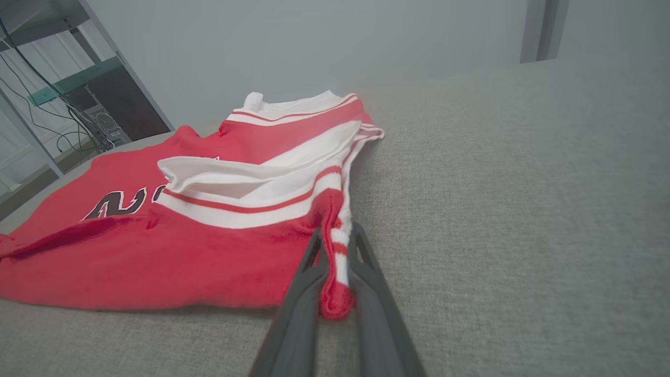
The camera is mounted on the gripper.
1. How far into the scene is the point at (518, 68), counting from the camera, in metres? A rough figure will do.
0.23m
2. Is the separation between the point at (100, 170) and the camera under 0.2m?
no
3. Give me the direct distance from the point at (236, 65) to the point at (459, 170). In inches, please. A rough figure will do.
26in
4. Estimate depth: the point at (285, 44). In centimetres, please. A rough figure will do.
57cm
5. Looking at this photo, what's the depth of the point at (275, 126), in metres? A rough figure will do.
0.25m
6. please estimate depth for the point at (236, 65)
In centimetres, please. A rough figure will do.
62cm
